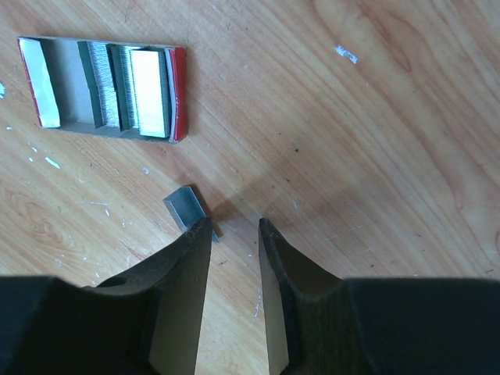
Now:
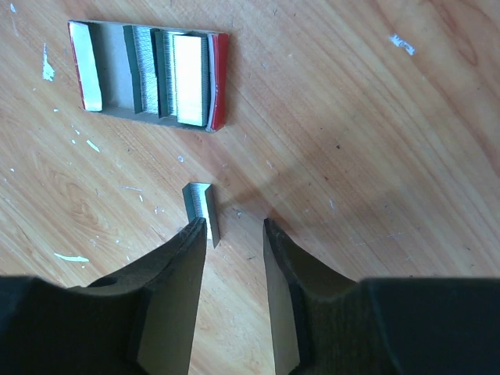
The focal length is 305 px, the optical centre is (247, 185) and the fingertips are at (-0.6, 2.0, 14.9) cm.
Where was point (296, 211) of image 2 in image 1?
[262, 213]
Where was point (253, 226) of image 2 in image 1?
[222, 230]
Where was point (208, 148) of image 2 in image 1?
[172, 158]
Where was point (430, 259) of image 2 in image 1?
[387, 248]
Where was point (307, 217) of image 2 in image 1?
[273, 218]
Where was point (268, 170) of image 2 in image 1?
[232, 176]
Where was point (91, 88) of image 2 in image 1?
[47, 104]
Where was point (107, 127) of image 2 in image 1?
[66, 143]
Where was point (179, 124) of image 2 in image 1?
[141, 137]
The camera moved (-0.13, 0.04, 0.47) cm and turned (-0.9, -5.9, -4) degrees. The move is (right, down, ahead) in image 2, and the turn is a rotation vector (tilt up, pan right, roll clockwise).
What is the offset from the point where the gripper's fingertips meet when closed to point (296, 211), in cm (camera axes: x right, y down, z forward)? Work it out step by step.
In image 1: (262, 213)
Lens distortion: small
Without the rotation = (262, 213) rotated by (0.9, 5.9, 4) degrees = (292, 211)
Parallax in x = 292 - 296 = -4 px, too small to triangulate
Depth by eye ~ 14.2 cm
Right of the camera = (x - centre x) * depth / focal length = (296 - 247) * 14.2 / 305 = 2.3 cm
Down from the camera = (y - centre y) * depth / focal length = (211 - 185) * 14.2 / 305 = 1.2 cm
From the fingertips = (right, down, depth) - fingertips = (2.3, 1.2, 14.2) - (-0.6, 2.0, 14.9) = (2.9, -0.8, -0.7) cm
Between the fingers? maybe
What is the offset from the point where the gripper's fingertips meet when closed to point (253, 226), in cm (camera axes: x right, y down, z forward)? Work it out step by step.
In image 1: (222, 230)
Lens distortion: small
Without the rotation = (222, 230) rotated by (0.9, 5.9, 4) degrees = (251, 224)
Parallax in x = 251 - 253 = -2 px, too small to triangulate
Depth by eye ~ 15.4 cm
Right of the camera = (x - centre x) * depth / focal length = (253 - 247) * 15.4 / 305 = 0.3 cm
Down from the camera = (y - centre y) * depth / focal length = (226 - 185) * 15.4 / 305 = 2.1 cm
From the fingertips = (right, down, depth) - fingertips = (0.3, 2.1, 15.4) - (-0.6, 2.0, 14.9) = (0.9, 0.1, 0.5) cm
Between the fingers? yes
